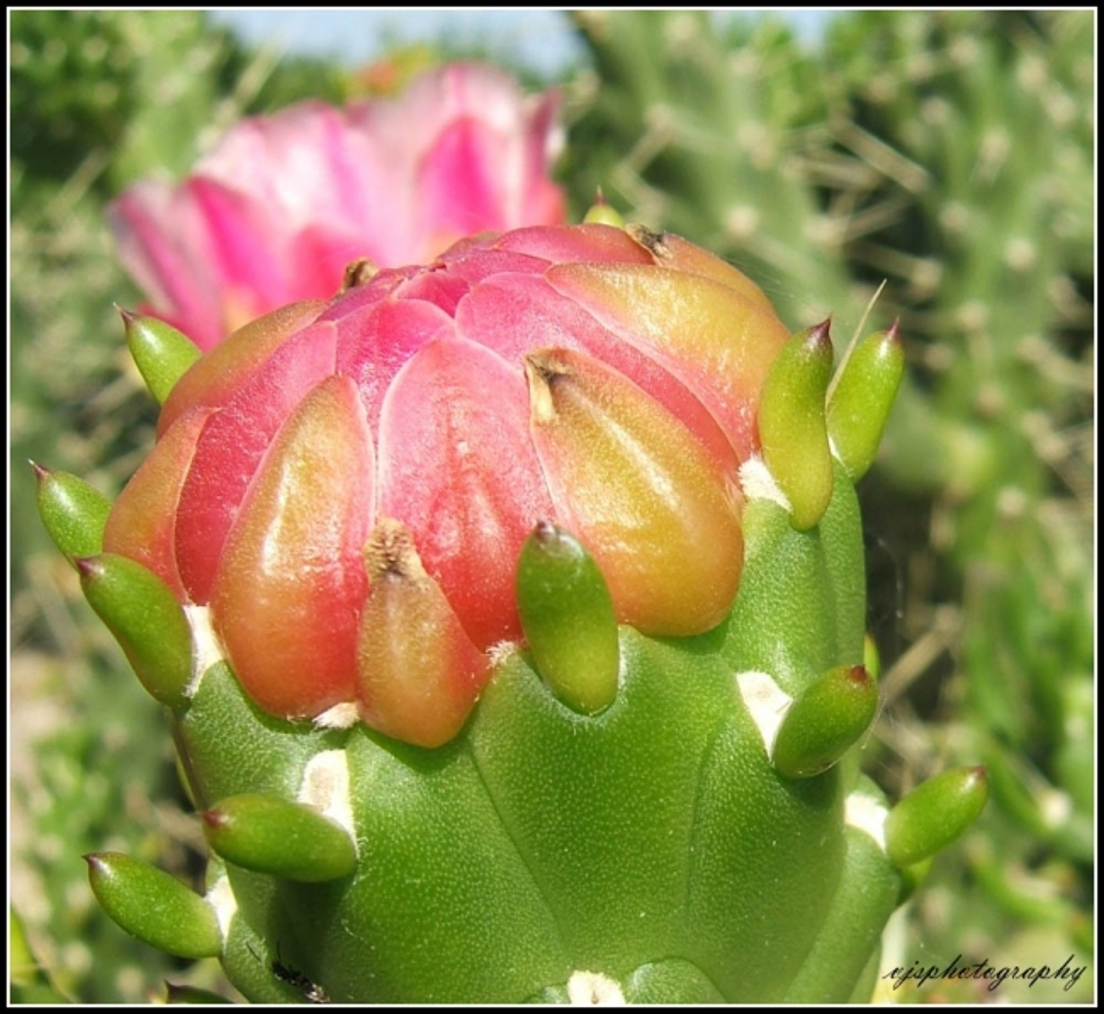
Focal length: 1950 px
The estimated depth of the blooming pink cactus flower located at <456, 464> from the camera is 4.4 inches.
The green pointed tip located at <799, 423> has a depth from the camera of 4.6 inches.
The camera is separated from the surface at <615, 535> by 4.4 inches.
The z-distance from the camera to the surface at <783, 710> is 4.6 inches.
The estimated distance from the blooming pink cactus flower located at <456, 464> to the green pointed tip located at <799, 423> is 0.8 inches.
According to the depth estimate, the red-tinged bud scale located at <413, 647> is 4.3 inches from the camera.
